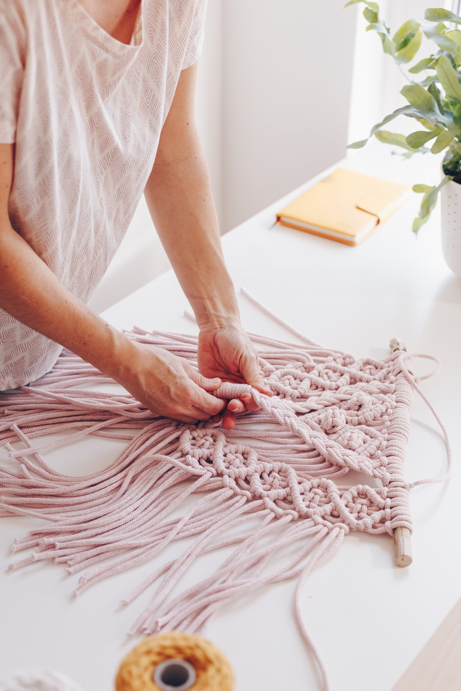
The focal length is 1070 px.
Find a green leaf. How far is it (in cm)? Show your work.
Pixel: (388, 119)
Opposite edges: (346, 147), (431, 96)
Span in the image = √((431 − 346)² + (147 − 96)²) = 99 px
True span ≈ 15.0 cm
Distance = focal length × true span ÷ span in the image = 1070 × 15.0 ÷ 99 = 162.1 cm
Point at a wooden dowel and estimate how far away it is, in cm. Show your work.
Pixel: (402, 531)
Opposite edges: (397, 338), (403, 564)
Span in the image = √((403 − 397)² + (564 − 338)²) = 226 px
True span ≈ 26.5 cm
Distance = focal length × true span ÷ span in the image = 1070 × 26.5 ÷ 226 = 125.5 cm
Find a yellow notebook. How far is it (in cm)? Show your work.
Pixel: (345, 207)
Opposite edges: (277, 220), (408, 193)
Span in the image = √((408 − 277)² + (220 − 193)²) = 134 px
True span ≈ 24.2 cm
Distance = focal length × true span ÷ span in the image = 1070 × 24.2 ÷ 134 = 193.2 cm
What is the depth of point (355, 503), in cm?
131.1
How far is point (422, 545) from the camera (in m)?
1.280
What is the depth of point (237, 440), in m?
1.410
